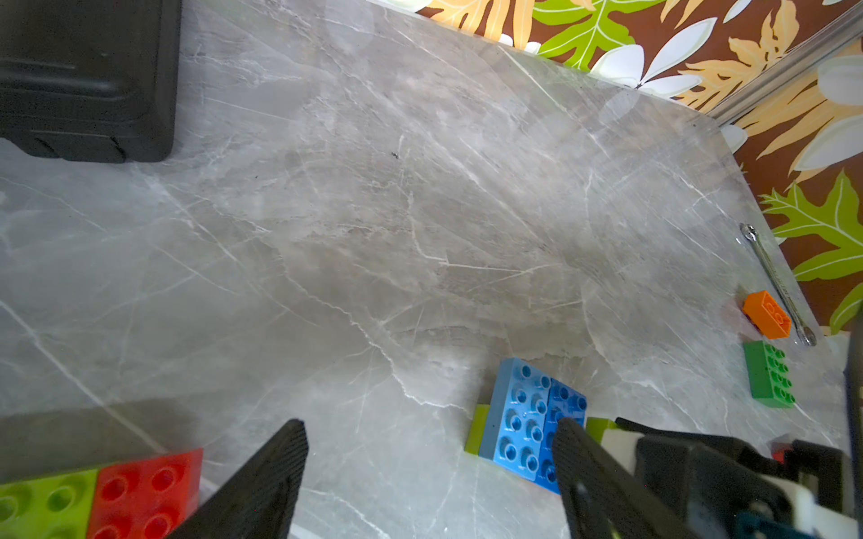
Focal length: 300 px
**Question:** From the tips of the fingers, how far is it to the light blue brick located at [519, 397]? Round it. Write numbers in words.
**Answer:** five inches

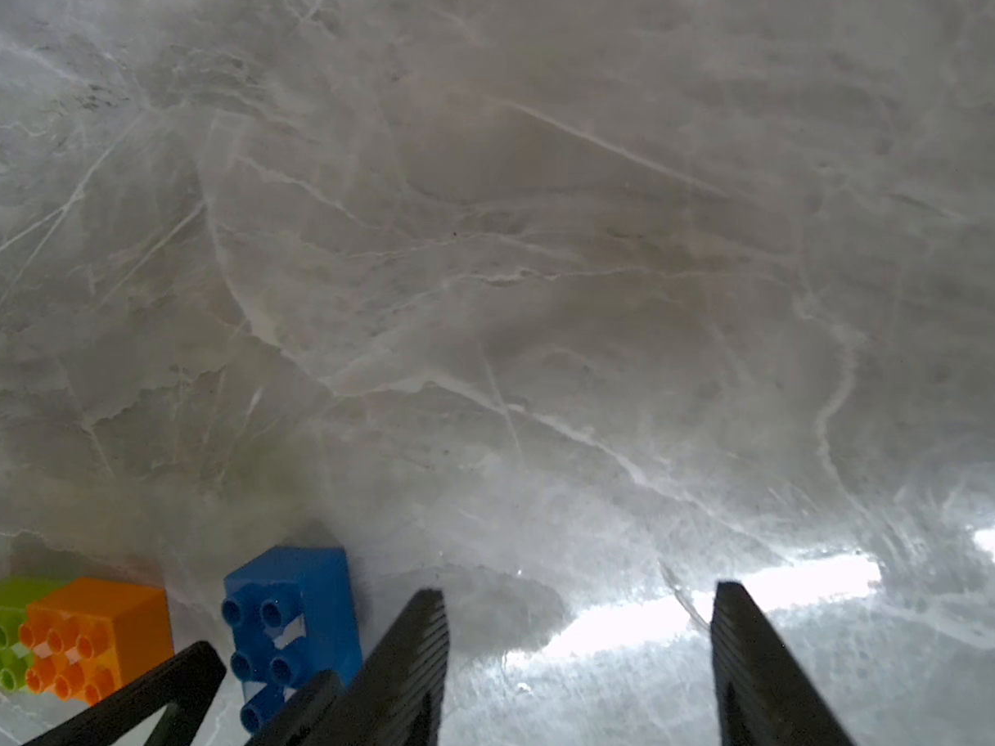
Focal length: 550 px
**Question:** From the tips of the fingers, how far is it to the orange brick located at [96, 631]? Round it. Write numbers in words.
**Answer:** eight inches

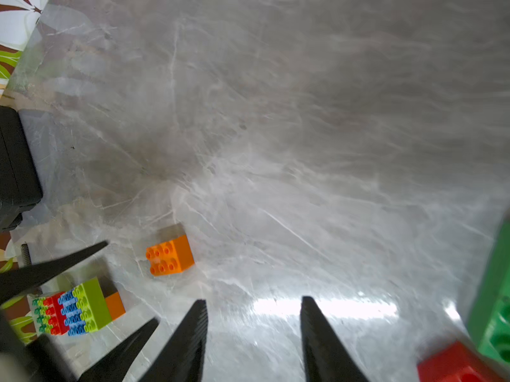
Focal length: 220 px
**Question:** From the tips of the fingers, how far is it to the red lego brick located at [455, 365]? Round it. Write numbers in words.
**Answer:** five inches

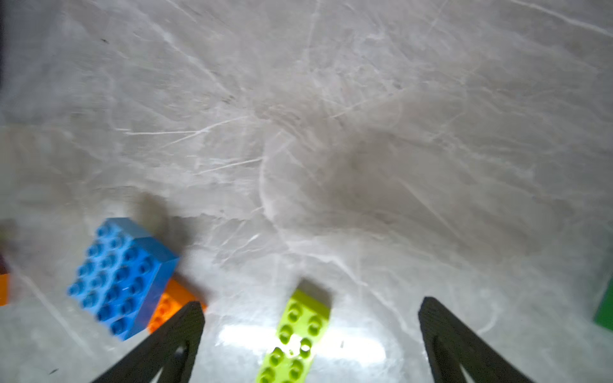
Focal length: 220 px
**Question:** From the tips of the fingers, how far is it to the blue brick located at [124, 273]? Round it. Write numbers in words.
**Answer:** six inches

